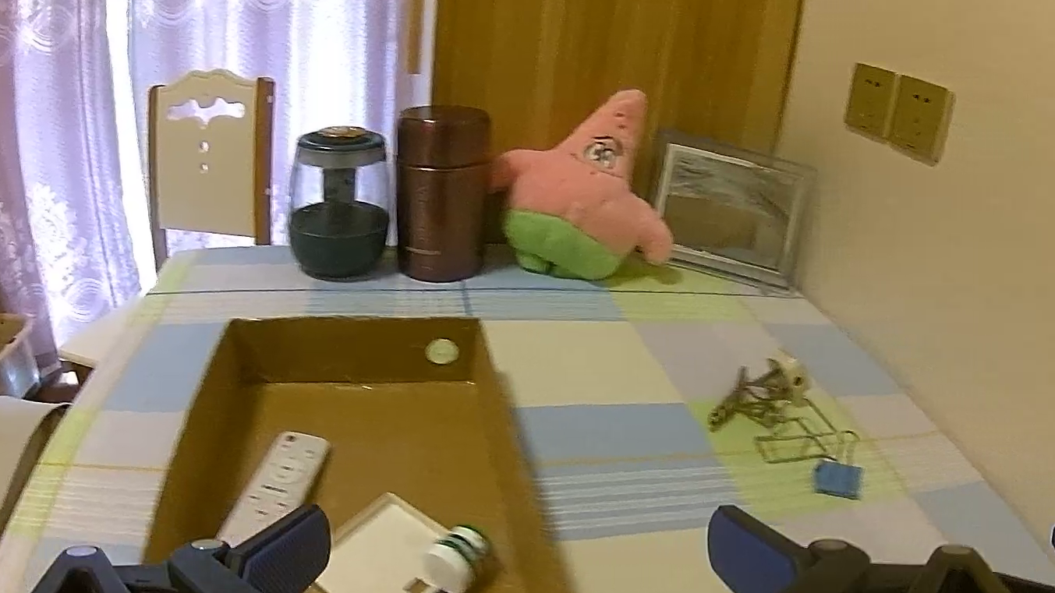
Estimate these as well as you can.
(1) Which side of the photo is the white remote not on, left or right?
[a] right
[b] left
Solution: [a] right
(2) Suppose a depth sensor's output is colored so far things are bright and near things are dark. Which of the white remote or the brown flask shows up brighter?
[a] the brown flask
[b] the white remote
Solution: [a] the brown flask
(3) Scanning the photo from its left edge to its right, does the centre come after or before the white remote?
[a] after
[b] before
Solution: [a] after
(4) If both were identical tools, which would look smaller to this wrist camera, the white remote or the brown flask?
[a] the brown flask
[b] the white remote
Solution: [a] the brown flask
